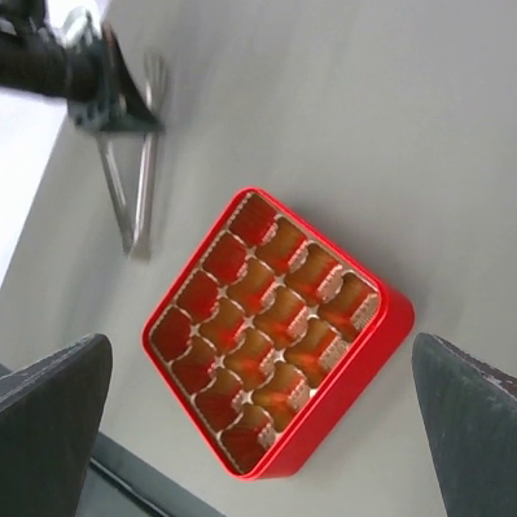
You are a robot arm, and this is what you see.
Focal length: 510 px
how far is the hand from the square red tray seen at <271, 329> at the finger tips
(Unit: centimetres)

Distance is 27 cm.

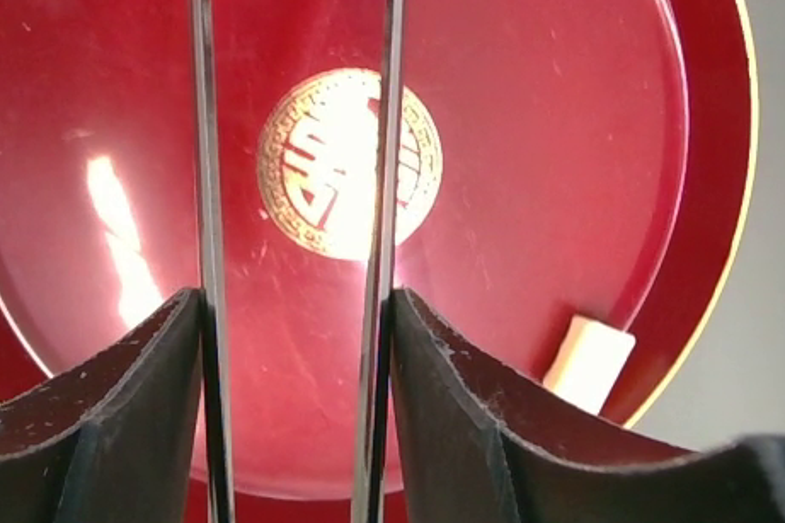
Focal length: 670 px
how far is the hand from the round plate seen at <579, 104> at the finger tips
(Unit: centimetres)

Distance is 17 cm.

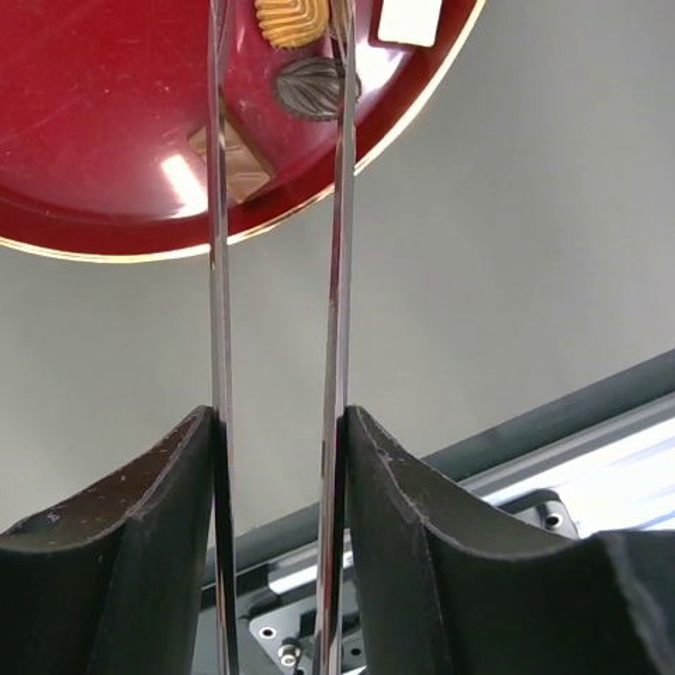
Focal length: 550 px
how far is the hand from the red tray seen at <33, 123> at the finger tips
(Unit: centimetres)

Distance is 17 cm.

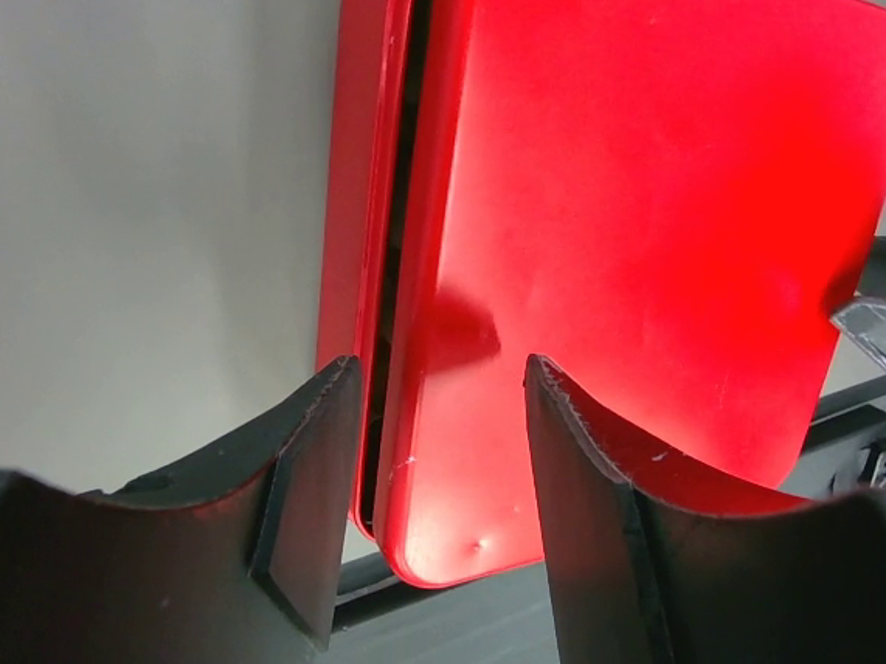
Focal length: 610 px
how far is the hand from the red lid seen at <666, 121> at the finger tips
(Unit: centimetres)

Distance is 9 cm.

